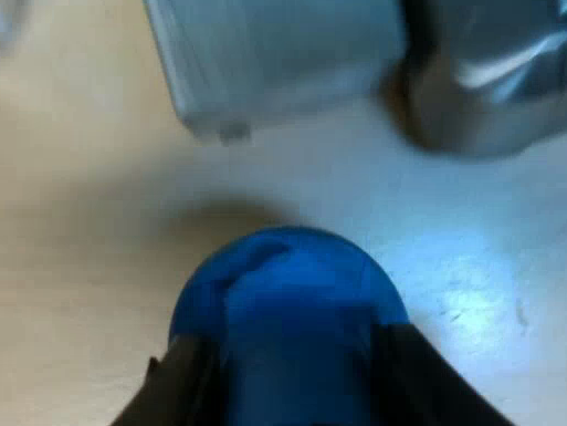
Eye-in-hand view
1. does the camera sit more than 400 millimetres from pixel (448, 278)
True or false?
false
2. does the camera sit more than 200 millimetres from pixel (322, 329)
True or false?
false
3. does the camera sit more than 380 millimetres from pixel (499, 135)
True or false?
false
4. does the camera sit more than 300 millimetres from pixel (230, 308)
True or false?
false
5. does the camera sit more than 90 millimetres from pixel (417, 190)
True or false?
true
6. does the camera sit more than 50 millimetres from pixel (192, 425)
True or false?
true
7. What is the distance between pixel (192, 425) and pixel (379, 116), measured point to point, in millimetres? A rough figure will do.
I get 128 millimetres.
